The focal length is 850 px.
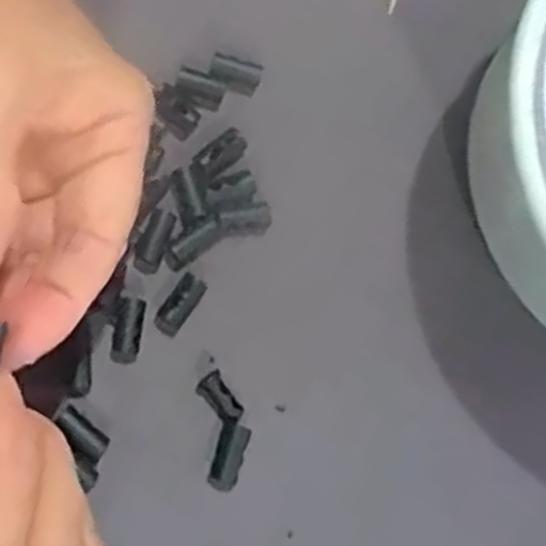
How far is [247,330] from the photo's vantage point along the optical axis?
0.322m

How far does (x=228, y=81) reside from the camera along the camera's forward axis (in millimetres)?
299

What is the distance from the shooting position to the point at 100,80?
22.3 centimetres

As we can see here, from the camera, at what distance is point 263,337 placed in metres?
0.322

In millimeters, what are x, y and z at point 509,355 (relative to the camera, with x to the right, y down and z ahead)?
(78, 26, 311)

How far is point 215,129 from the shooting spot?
302mm

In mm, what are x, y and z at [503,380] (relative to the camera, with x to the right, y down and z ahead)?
(75, 34, 310)

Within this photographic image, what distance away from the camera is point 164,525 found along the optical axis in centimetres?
30.7

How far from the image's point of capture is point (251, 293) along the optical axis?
320 millimetres

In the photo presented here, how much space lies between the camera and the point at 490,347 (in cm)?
31.1

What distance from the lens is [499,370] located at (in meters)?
0.310
